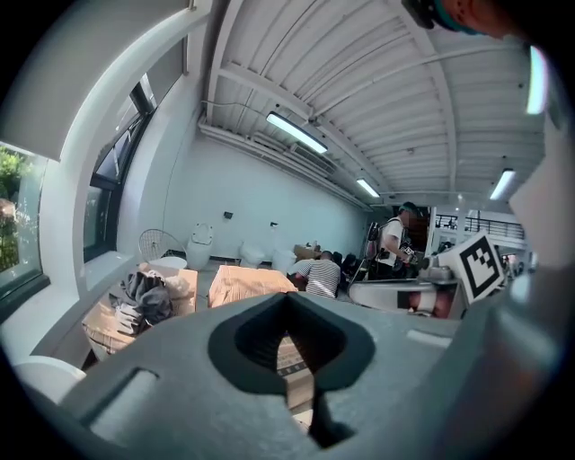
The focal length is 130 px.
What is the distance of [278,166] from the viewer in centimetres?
313.8

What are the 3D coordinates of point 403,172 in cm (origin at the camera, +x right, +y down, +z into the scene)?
(271.9, -126.7, 245.2)

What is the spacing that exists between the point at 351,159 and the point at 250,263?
10.271 feet

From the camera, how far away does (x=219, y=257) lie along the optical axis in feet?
8.938

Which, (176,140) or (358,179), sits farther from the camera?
(358,179)

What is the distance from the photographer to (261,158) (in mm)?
2917

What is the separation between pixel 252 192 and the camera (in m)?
2.976

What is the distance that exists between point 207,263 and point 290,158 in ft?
9.492

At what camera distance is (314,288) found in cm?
149.4

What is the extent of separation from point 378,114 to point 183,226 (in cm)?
378.7

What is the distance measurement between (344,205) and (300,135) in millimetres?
3352

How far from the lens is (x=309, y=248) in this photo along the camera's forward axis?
3644 mm

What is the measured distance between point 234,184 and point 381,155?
10.355 ft

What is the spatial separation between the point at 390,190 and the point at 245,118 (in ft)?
13.586

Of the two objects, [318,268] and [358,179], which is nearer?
[318,268]

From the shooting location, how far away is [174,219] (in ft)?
7.080

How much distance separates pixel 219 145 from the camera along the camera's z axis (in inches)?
98.22

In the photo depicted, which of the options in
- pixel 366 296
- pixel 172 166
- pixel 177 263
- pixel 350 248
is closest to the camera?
pixel 366 296

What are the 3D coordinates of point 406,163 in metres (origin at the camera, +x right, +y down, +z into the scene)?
(2.487, -1.320, 2.123)

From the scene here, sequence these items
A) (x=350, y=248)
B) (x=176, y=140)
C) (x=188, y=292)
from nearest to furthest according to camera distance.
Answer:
(x=188, y=292)
(x=176, y=140)
(x=350, y=248)

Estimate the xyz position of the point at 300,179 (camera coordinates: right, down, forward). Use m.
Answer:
(0.374, -1.293, 3.584)

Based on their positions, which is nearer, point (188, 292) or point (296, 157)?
point (188, 292)

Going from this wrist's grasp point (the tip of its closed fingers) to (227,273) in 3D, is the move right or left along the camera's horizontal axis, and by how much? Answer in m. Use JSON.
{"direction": "left", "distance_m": 0.406}

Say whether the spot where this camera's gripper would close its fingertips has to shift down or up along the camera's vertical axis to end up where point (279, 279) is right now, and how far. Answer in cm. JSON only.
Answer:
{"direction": "down", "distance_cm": 34.7}

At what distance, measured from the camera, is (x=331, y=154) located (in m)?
2.824

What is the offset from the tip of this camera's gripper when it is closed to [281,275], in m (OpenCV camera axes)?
(-0.051, 0.352, 0.973)

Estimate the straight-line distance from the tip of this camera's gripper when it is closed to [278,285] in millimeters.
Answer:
876
